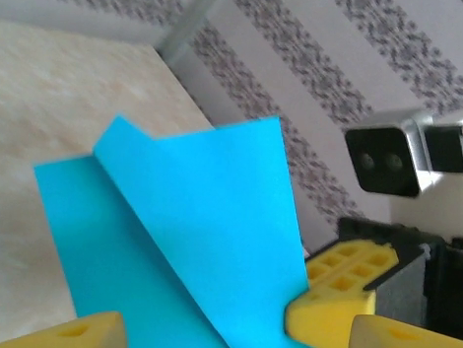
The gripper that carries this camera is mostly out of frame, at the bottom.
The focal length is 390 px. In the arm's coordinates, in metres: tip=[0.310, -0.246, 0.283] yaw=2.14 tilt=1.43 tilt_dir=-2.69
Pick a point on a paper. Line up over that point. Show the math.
Paper: pixel (176, 237)
Where the gripper would land: below the picture
Offset right in the picture ~ -0.008 m
Offset up in the picture ~ 0.049 m
Picture right, in the arm's axes = (cos(yaw), sin(yaw)) = (cos(2.14), sin(2.14)) = (-0.539, 0.842)
Picture up, in the arm's axes = (-sin(yaw), cos(yaw)) = (-0.842, -0.539)
Move = offset right * picture right + offset up * picture up = -0.008 * (-0.539, 0.842) + 0.049 * (-0.842, -0.539) = (-0.037, -0.033) m
New position = tip + move = (0.310, -0.246) + (-0.037, -0.033) = (0.273, -0.279) m
Length of the move = sqrt((-0.037)**2 + (-0.033)**2) = 0.050 m
Lined up before the move (within 0.02 m)? 0.050 >= 0.02, so no
